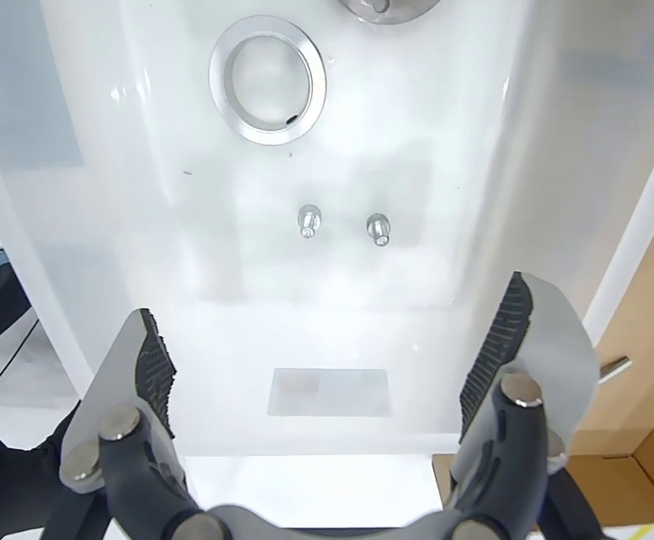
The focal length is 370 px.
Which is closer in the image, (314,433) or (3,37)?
(3,37)

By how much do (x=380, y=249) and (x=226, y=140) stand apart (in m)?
0.10

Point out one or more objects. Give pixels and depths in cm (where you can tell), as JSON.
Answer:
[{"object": "flat ring", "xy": [269, 81]}, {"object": "translucent tray", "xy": [486, 129], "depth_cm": 18.2}]

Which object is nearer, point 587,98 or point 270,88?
point 587,98

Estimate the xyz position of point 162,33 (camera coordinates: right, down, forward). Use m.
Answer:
(-0.072, -0.102, 0.166)

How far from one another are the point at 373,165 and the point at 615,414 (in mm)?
304

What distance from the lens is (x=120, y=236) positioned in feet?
0.71

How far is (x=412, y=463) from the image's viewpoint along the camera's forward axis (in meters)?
0.33

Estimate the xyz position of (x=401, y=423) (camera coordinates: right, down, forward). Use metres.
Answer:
(0.032, 0.072, 0.170)

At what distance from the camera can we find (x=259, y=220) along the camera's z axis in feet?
0.69

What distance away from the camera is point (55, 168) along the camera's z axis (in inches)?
4.86

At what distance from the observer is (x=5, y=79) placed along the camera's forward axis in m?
0.10

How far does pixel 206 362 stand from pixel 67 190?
0.17 meters

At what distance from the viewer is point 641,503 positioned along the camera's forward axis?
0.957ft

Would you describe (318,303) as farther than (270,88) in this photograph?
Yes

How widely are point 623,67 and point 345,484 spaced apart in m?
0.38

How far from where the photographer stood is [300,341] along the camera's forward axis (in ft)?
0.84

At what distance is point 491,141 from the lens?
0.18 m
